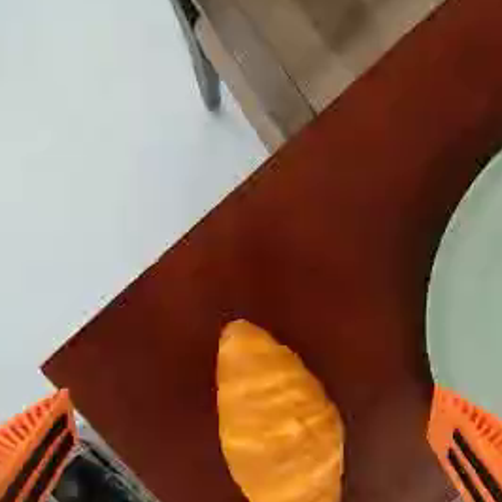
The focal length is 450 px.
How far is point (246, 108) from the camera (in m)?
0.548
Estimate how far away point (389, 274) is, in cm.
27.2
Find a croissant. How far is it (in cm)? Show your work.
Position in the image: (278, 419)
Edge pixels: (221, 441), (342, 441)
Size in pixels = 342 − 221 = 121 px
Real size ≈ 6.6 cm
Distance = focal length × real size ÷ size in pixels = 450 × 6.6 ÷ 121 = 24.5 cm
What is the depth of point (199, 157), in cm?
96.2
